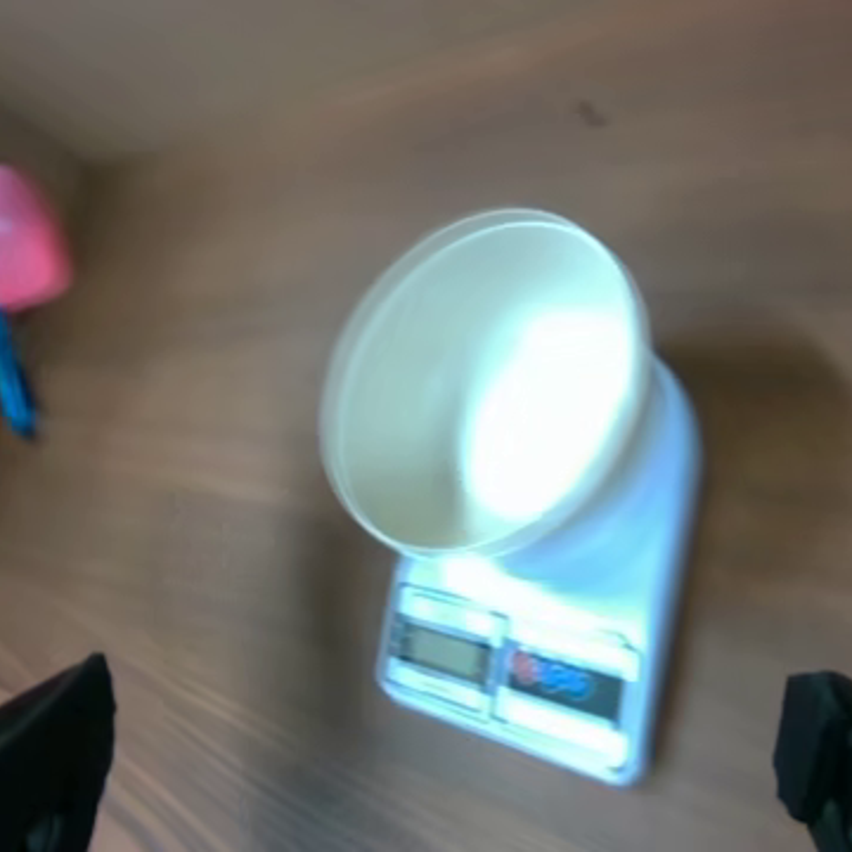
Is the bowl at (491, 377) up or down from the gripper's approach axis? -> down
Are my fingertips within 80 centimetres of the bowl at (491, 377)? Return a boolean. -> true
